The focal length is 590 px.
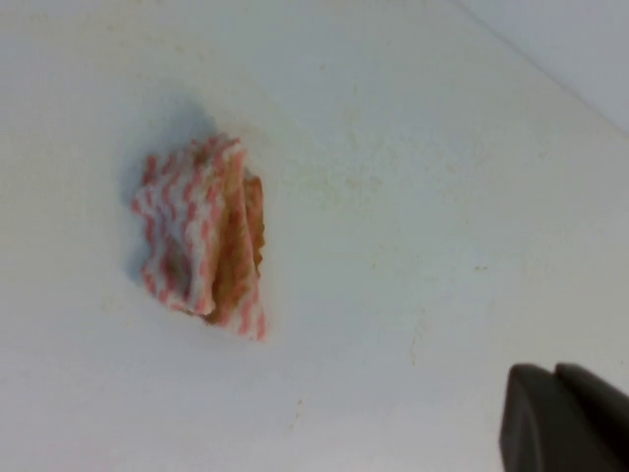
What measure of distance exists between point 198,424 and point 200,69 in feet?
0.722

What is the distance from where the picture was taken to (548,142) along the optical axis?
46.2 cm

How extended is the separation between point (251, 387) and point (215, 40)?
220 mm

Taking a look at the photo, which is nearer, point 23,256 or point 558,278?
point 23,256

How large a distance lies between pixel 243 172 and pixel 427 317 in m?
0.171

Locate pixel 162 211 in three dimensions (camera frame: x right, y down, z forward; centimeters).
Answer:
(-8.4, -1.8, 34.5)

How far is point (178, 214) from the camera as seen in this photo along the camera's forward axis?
33.6 centimetres

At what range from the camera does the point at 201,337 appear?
1.216 feet

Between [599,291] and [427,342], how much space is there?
0.161 meters

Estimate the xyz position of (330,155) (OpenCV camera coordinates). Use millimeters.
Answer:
(16, -59, 400)

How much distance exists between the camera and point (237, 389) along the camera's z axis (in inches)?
14.91

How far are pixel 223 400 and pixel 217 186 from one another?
137 millimetres

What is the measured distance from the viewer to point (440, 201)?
43.0cm

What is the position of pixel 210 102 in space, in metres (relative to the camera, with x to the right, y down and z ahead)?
(-0.060, -0.088, 0.371)

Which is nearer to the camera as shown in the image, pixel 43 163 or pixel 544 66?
pixel 43 163

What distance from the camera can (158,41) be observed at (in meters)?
0.359

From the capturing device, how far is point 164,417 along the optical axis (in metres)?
0.363

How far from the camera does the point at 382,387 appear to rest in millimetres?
413

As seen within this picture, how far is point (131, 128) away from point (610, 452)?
322 millimetres

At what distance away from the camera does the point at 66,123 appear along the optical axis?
0.341 m
